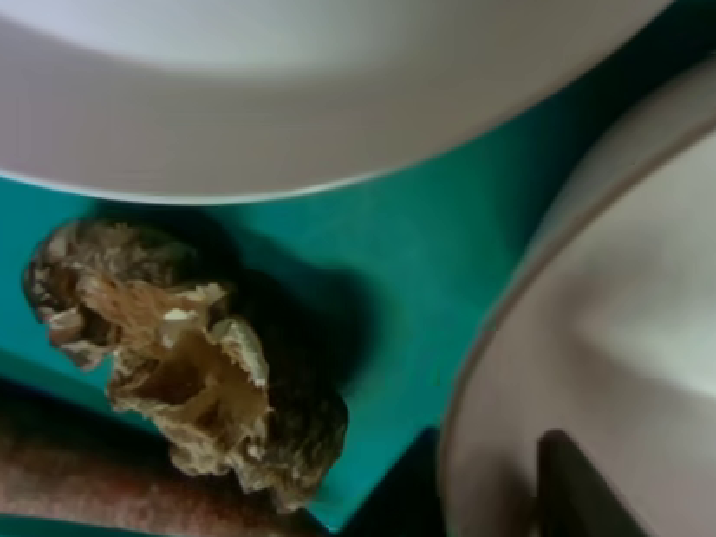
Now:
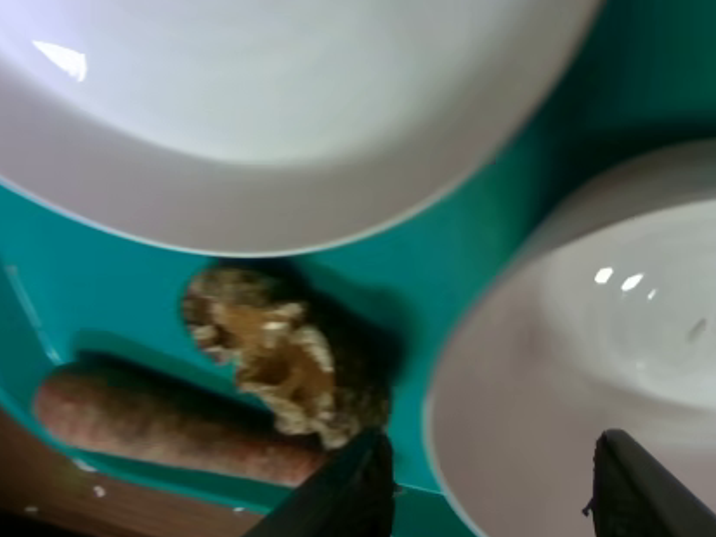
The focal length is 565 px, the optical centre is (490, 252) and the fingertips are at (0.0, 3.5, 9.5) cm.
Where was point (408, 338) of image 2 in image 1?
[372, 340]
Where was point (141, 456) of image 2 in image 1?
out of view
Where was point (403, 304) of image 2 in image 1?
[370, 293]
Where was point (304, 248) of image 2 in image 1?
[242, 196]
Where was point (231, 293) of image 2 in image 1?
[115, 263]
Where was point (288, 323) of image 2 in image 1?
[203, 312]
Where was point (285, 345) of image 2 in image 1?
[194, 344]
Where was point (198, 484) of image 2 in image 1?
[32, 534]
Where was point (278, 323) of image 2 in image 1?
[186, 311]
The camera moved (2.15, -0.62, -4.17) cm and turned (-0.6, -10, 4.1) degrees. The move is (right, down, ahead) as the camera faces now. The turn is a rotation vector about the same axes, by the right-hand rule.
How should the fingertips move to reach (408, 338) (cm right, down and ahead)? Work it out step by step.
In image 1: (372, 340)
Lens distortion: small
With the camera's turn undone = (372, 340) rotated by (0.6, 10, -4.1) degrees = (478, 337)
Shift in x = 478 - 408 = 70 px
Pixels from centre = 478 - 490 = -12 px
Depth = (focal length * move right - pixels from centre * move ahead) / shift = (565 * 2.15 - (-12) * (-4.17)) / 70 = (1214.75 - 50.04) / 70 = 1164.71 / 70 = 16.6 cm
Right of the camera = (x - centre x) * depth / focal length = (408 - 490) * 16.6 / 565 = -2.4 cm
Down from the camera = (y - centre y) * depth / focal length = (338 - 252) * 16.6 / 565 = 2.5 cm
From the fingertips = (right, down, depth) - fingertips = (-2.4, 2.5, 16.6) - (0.0, 3.5, 9.5) = (-2.4, -1.0, 7.1) cm
Would closing now pinch that exact spot? no
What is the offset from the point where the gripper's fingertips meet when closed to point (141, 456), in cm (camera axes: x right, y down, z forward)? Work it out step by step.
In image 1: out of view, so can't triangulate
Depth: about 18.6 cm
Right of the camera: about -11.7 cm
Down from the camera: about 6.8 cm
From the fingertips = (right, down, depth) - fingertips = (-11.7, 6.8, 18.6) - (0.0, 3.5, 9.5) = (-11.7, 3.3, 9.1) cm
Would closing now pinch that exact spot? no
